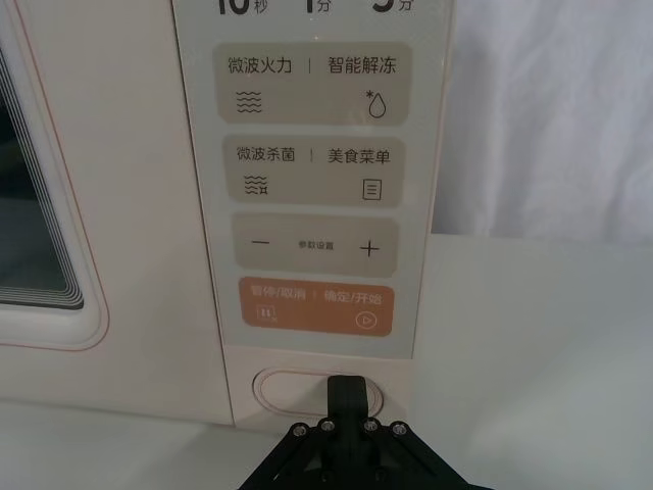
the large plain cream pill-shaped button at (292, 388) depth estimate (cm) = 18
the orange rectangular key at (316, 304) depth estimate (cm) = 15
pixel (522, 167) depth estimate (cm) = 48
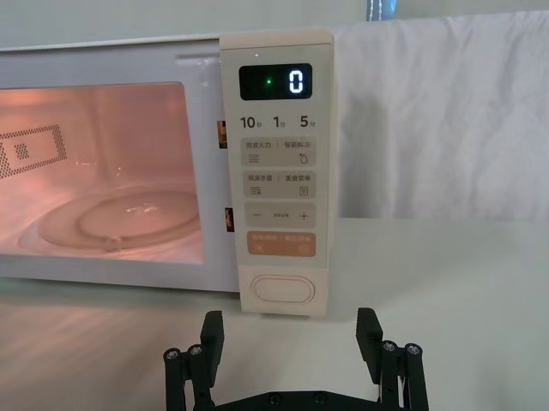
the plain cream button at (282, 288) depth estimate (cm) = 31
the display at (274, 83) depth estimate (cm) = 24
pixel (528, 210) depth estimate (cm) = 60
